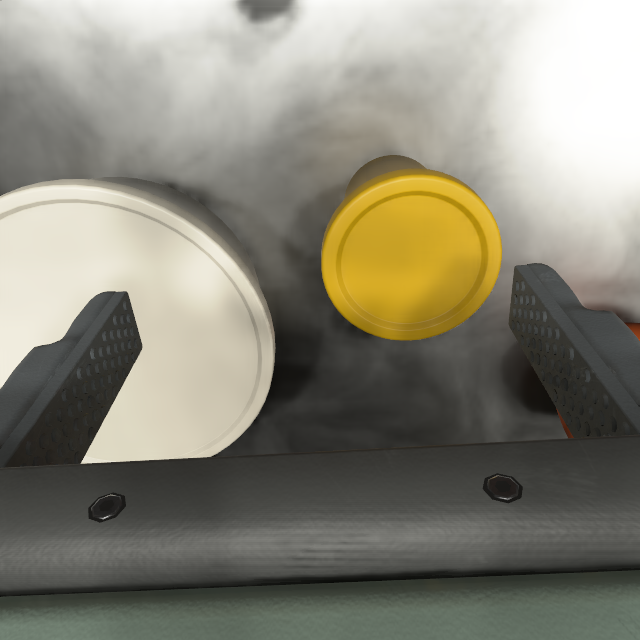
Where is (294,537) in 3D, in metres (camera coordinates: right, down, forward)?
(-0.003, 0.026, 0.065)

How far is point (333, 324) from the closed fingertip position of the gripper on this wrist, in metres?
0.123

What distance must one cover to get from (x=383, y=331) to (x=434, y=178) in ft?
0.191

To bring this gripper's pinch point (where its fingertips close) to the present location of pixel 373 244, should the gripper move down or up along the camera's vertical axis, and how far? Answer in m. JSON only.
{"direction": "up", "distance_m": 0.022}

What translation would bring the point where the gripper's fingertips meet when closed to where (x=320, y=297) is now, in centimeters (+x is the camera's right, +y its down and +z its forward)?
(0.0, -0.8, 11.5)

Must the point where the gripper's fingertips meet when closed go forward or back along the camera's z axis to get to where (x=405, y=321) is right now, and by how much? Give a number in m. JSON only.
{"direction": "forward", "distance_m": 0.040}

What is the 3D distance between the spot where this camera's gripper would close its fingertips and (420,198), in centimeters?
5.2

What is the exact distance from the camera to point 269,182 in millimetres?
250

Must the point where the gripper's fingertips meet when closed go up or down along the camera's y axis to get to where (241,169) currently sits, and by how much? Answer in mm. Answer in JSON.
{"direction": "up", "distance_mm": 64}

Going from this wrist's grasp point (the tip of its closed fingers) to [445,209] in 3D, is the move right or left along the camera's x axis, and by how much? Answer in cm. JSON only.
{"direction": "right", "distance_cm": 4.1}

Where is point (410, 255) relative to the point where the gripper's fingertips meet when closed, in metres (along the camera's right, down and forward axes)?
(0.031, -0.019, 0.027)

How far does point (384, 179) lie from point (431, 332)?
6.0cm

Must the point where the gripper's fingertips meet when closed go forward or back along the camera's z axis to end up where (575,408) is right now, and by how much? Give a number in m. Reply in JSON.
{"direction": "back", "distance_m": 0.045}

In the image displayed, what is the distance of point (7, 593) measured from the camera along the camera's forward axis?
0.063m

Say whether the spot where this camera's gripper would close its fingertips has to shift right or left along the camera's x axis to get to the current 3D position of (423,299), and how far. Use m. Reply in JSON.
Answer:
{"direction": "right", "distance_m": 0.037}

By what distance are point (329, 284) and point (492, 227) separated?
58 millimetres

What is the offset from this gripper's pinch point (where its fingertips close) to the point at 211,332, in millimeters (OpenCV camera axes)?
(-46, 9, 69)

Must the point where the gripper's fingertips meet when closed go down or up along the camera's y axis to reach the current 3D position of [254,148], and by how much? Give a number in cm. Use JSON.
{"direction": "up", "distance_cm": 7.1}

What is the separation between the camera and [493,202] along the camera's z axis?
253 mm

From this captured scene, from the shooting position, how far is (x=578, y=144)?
24.0 centimetres
